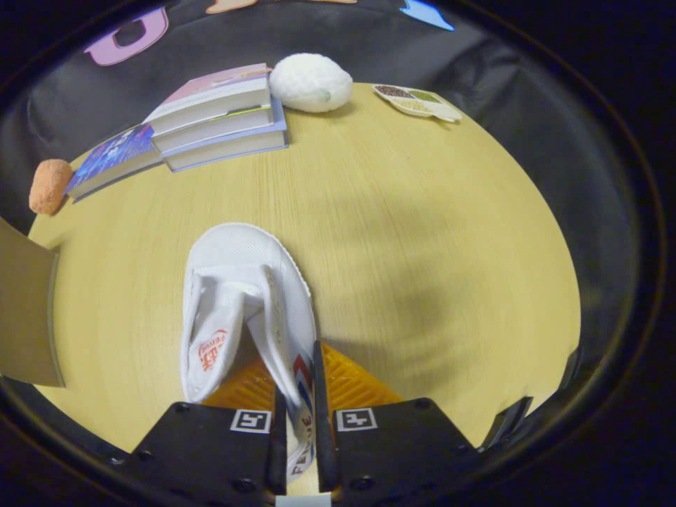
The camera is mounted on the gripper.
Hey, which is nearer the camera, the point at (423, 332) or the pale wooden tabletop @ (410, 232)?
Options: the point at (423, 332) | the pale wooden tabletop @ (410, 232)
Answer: the point at (423, 332)
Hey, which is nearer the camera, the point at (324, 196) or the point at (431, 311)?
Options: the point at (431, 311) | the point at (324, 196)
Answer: the point at (431, 311)
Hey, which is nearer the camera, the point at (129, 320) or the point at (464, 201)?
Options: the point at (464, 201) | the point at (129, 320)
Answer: the point at (129, 320)
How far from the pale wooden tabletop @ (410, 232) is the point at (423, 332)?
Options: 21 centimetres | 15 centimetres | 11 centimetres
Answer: 11 centimetres
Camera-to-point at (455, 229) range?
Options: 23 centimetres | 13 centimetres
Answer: 23 centimetres
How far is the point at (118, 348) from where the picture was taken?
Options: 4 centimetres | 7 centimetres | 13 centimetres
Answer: 13 centimetres
